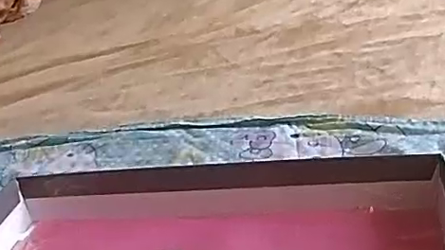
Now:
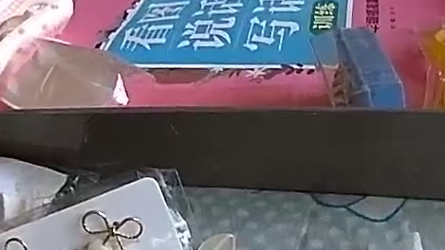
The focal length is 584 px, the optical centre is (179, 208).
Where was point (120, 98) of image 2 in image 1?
out of view
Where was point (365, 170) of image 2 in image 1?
out of view
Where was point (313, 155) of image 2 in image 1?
out of view
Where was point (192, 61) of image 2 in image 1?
out of view
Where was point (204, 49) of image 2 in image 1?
out of view
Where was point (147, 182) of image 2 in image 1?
out of view
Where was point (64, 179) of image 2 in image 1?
out of view
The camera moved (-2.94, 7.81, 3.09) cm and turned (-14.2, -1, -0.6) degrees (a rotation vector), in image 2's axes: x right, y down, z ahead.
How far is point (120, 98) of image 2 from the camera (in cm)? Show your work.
In image 1: out of view, so can't triangulate
Depth ≈ 22.7 cm
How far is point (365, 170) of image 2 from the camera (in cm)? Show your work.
In image 1: out of view, so can't triangulate
Depth ≈ 18.1 cm
